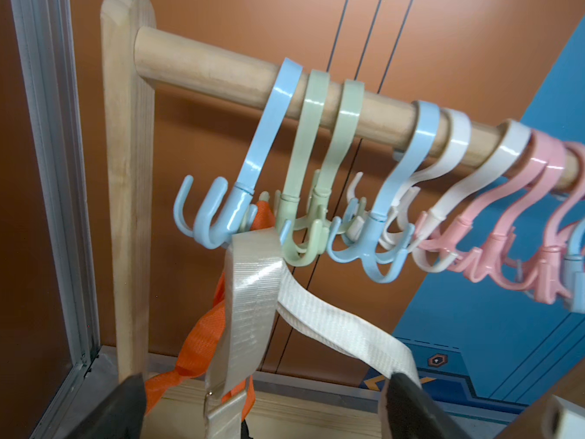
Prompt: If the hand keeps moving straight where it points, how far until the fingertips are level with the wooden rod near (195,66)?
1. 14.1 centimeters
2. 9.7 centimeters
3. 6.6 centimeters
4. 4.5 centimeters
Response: 1

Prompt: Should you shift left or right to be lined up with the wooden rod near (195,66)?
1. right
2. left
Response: 2

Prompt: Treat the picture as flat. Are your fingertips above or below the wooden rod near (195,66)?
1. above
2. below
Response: 2

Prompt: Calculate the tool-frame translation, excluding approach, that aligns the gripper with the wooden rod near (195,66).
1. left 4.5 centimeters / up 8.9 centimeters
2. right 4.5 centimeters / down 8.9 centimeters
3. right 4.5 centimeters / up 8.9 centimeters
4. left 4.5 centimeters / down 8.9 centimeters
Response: 1

